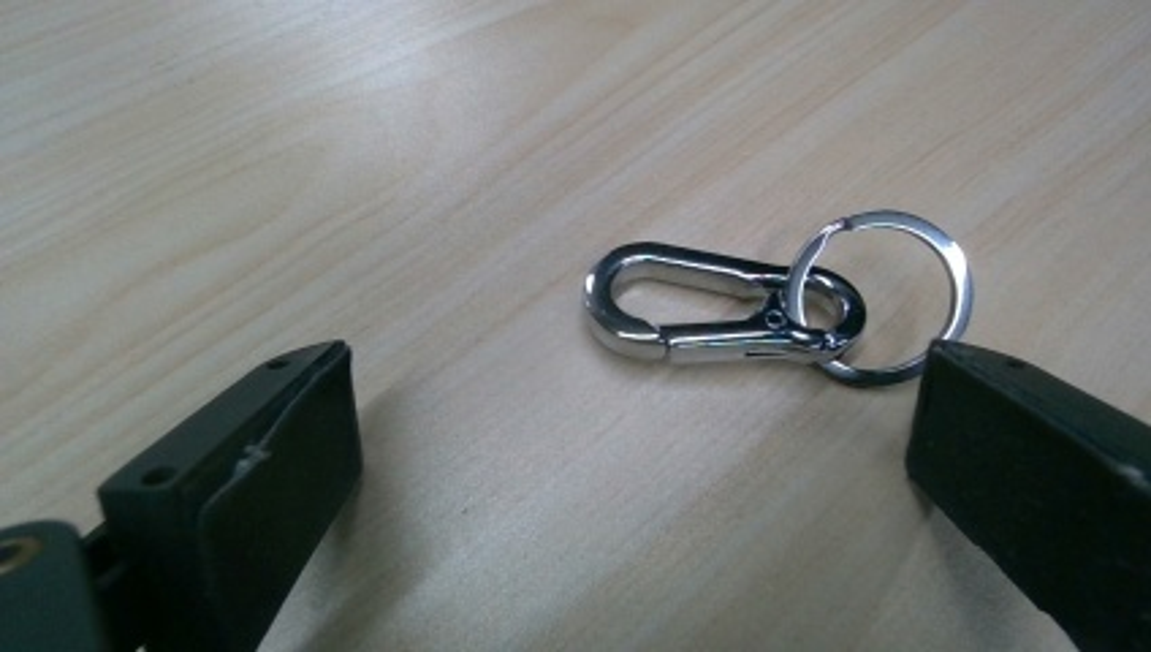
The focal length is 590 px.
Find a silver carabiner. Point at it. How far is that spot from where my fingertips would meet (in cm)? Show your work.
Where the fingertips would meet: pixel (625, 365), depth ≈ 11.4 cm
Silver carabiner: pixel (764, 335), depth ≈ 10.4 cm
Forward = object depth − fingertip depth = 10.4 − 11.4 = -1.0 cm
Right of the fingertips ≈ 2.4 cm
Down from the fingertips ≈ -0.6 cm
Distance = √(forward² + right² + down²) = √((-1.0)² + 2.4² + (-0.6)²) = 2.7 cm
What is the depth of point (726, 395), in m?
0.10
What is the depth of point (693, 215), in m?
0.12
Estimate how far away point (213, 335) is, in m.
0.11
